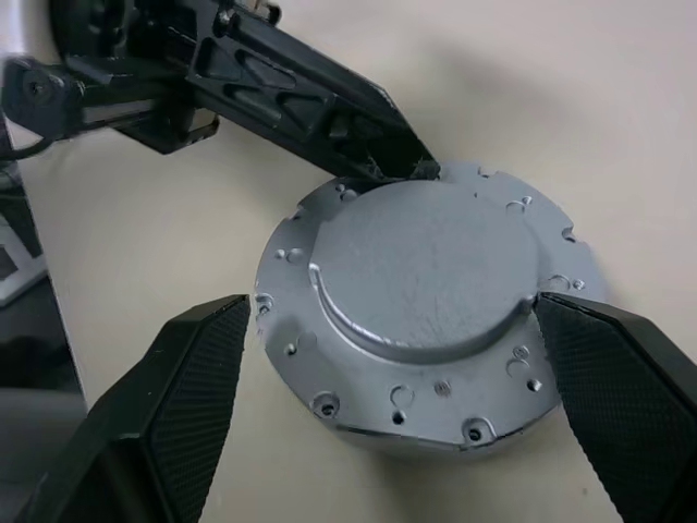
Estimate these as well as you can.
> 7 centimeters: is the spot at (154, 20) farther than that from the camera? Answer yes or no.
Yes
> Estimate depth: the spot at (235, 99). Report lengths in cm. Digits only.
11.8
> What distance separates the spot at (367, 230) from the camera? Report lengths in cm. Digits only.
11.5
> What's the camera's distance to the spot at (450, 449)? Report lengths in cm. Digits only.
10.1
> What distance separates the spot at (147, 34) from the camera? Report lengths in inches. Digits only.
4.6
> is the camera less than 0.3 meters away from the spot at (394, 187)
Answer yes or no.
Yes
